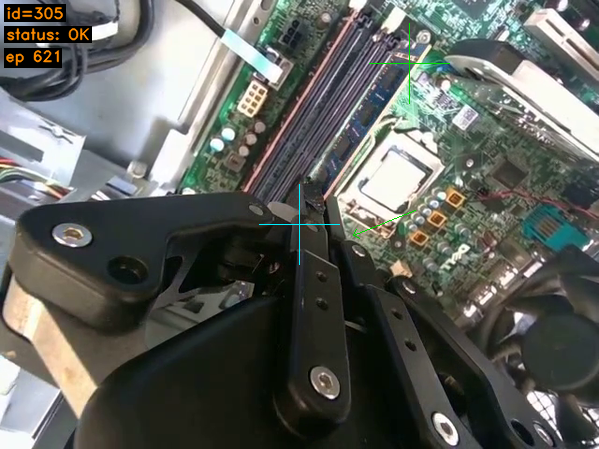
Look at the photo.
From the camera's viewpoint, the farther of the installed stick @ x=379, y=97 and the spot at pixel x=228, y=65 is the spot at pixel x=228, y=65.
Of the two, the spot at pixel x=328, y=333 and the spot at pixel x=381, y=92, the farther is the spot at pixel x=381, y=92.
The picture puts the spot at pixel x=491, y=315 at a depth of 24.4 cm.
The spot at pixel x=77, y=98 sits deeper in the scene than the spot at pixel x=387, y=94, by 7.5 cm.
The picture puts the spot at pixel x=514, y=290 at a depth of 24.0 cm.
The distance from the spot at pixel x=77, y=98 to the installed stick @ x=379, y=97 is 19.2 cm.
